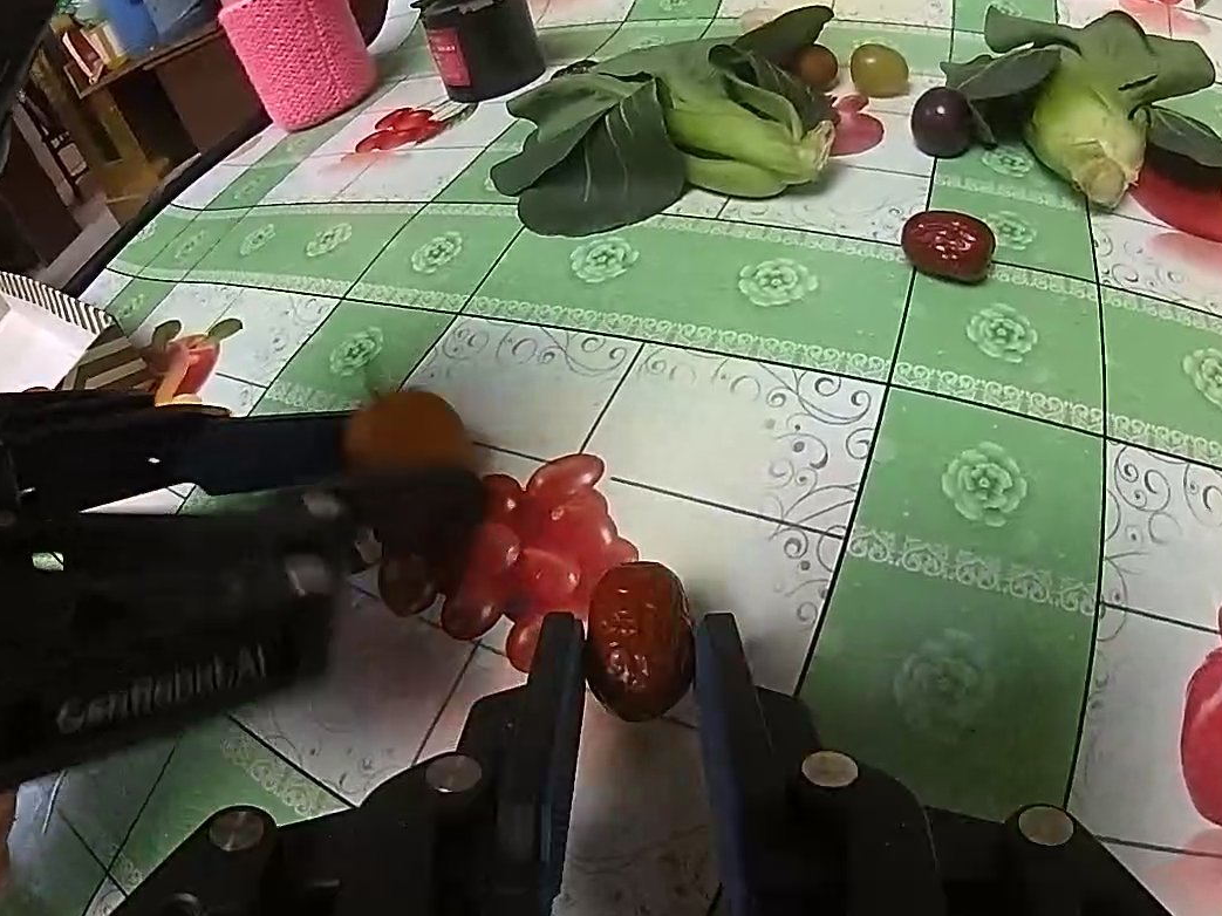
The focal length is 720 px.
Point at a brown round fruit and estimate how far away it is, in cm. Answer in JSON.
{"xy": [636, 613], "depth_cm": 11.9}
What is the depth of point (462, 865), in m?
0.069
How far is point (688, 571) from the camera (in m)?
0.154
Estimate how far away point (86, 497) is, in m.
0.128
